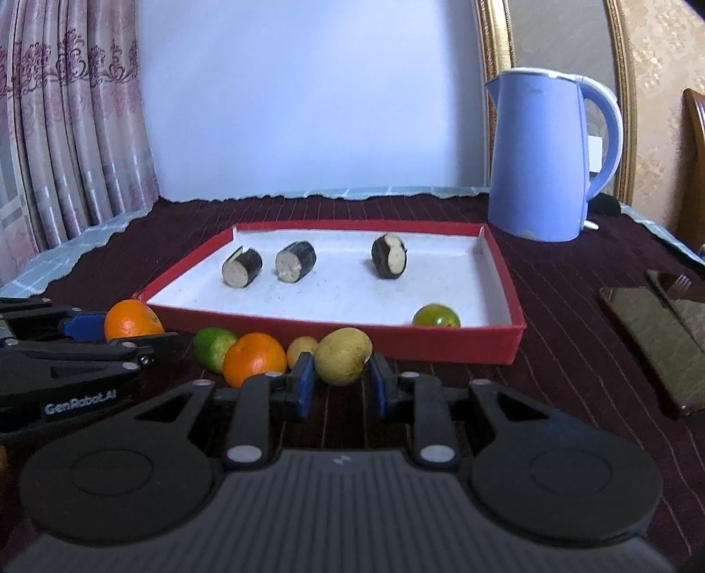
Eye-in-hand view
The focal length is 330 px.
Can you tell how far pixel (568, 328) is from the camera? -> Around 8.6 inches.
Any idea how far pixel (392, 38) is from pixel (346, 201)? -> Around 20.7 inches.
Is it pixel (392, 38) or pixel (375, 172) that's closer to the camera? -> Pixel (392, 38).
